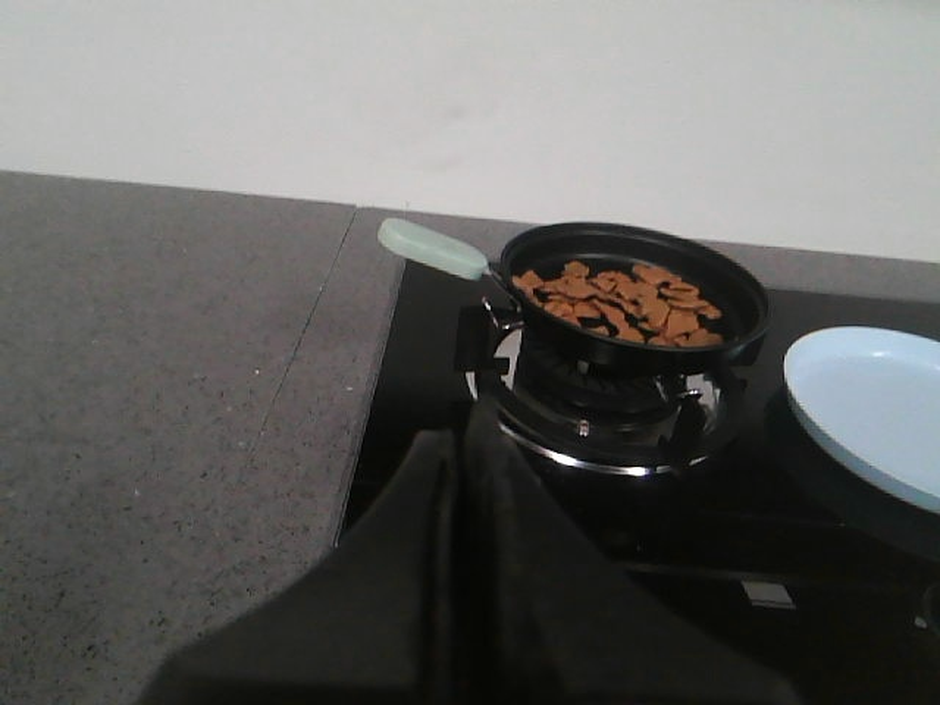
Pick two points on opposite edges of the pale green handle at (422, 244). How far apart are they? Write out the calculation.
Actual span ≈ 6.5 cm
Edges: (379, 229), (488, 268)
Span in pixels = sqrt((488 - 379)^2 + (268 - 229)^2) = 116 px
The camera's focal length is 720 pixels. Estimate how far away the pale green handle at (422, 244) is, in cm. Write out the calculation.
Distance from the camera = focal length * actual span / span in pixels = 720 * 6.5 / 116 = 40.3 cm
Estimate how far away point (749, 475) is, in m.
0.427
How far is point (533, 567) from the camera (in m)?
0.077
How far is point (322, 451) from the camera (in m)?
0.420
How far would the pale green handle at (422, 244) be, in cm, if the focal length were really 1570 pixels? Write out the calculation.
Distance from the camera = focal length * actual span / span in pixels = 1570 * 6.5 / 116 = 88.0 cm
